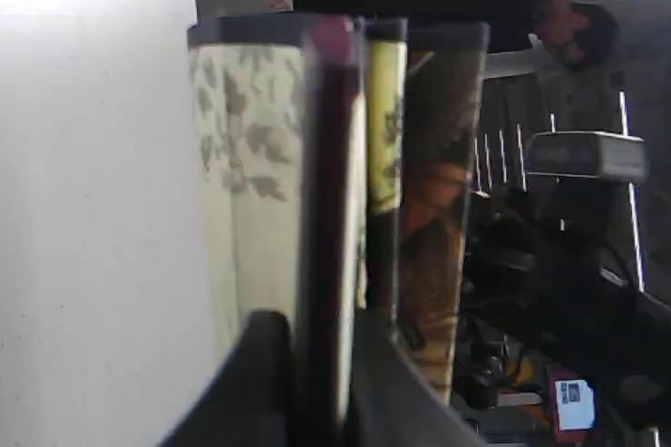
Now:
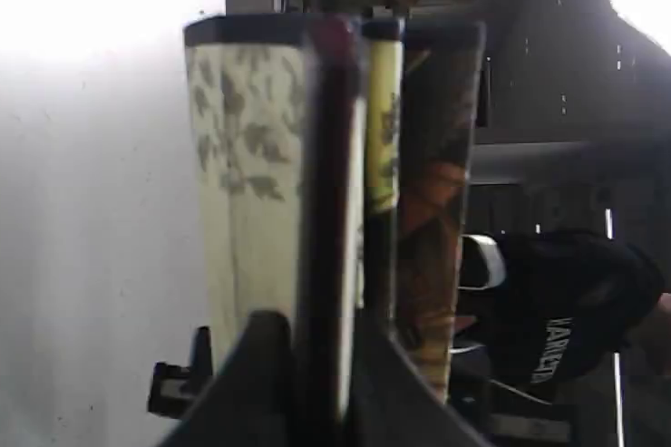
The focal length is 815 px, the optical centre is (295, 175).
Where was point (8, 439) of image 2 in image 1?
out of view
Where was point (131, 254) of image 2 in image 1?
[93, 155]
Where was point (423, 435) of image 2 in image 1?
on the gripper
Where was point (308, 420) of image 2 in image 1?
on the gripper
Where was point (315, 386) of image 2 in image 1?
on the gripper
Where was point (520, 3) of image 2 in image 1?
out of view
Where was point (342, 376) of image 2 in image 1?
on the gripper
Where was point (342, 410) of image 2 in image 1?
on the gripper
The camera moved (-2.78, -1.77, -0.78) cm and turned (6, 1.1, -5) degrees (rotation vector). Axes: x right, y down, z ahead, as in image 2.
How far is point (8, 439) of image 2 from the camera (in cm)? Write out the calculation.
In image 1: out of view, so can't triangulate
Estimated depth ≈ 29.1 cm
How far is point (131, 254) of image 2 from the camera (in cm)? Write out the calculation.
In image 1: (93, 155)
Lens distortion: small
Corrected for the turn = (93, 155) rotated by (-6, -1.1, 5) degrees = (75, 222)
Disparity in x = 75 − 131 = -56 px
Pixels from centre = 75 − 295 = -220 px
Depth = (focal length × move right − pixels from centre × move ahead) / disparity = (815 × (-2.78) − (-220) × (-0.78)) / (-56) = (-2265.7 − 171.6) / (-56) = -2437.3 / (-56) = 43.5 cm
